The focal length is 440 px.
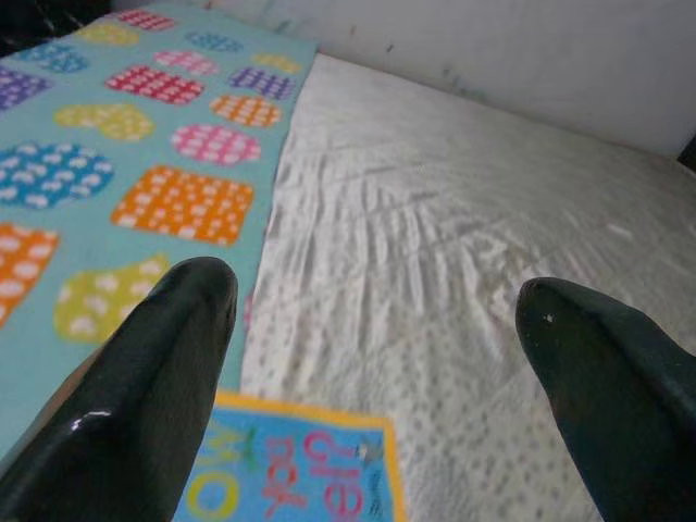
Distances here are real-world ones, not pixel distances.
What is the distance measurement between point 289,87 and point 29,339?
2.409ft

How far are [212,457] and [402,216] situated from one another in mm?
427

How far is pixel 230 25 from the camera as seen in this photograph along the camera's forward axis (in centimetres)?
113.7

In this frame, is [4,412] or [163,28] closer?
[4,412]

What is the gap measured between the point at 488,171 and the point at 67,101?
0.720m

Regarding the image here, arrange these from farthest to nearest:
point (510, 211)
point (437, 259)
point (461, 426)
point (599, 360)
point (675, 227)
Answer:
point (675, 227)
point (510, 211)
point (437, 259)
point (461, 426)
point (599, 360)

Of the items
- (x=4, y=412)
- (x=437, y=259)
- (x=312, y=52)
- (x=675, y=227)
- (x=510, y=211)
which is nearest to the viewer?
(x=4, y=412)

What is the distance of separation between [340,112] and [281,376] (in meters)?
0.669

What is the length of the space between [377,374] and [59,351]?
0.252 metres

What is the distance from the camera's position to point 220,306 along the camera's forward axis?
0.089 meters

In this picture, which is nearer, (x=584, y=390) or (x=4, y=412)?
(x=584, y=390)

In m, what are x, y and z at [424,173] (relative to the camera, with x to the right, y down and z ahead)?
(0.124, -0.153, 0.778)

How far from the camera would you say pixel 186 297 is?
78 mm

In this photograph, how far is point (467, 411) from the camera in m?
0.390

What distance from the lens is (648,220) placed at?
925 mm

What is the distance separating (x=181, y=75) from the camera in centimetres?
80.0

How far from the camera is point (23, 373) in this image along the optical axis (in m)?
0.302

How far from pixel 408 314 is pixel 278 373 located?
6.36 inches

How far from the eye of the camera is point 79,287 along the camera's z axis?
376 millimetres

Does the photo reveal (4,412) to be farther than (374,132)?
No

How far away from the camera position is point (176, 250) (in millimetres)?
444

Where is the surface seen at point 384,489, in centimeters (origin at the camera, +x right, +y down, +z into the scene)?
(2.1, 16.1, 30.9)

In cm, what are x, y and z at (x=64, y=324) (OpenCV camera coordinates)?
(-22.7, 5.0, 34.3)
